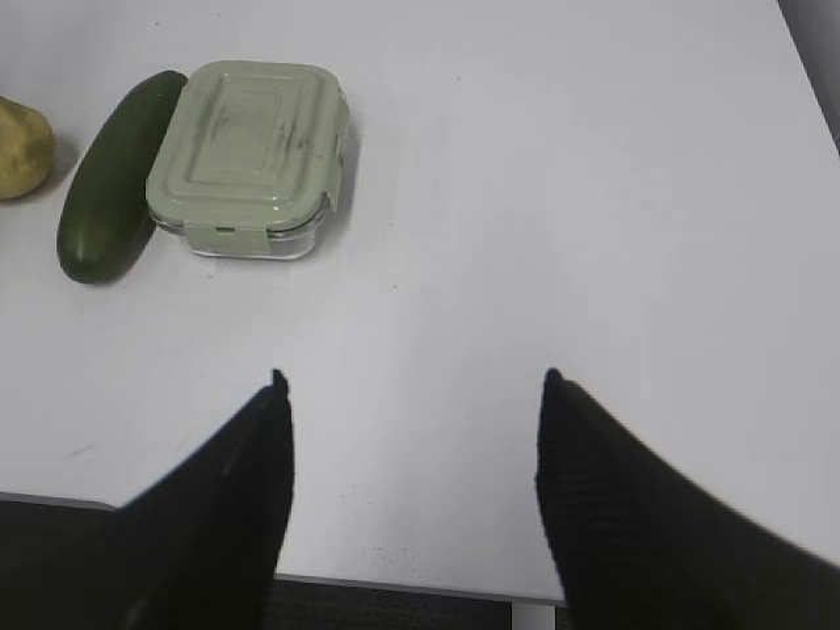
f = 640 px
Tell me the sideways offset of the lunch box at (248, 150) relative to the end effector.
A) 9.4 centimeters right
B) 9.4 centimeters left
B

Robot self-check: advance 59 centimeters in gripper direction; still short of the lunch box at (248, 150)?
A) Yes
B) No
B

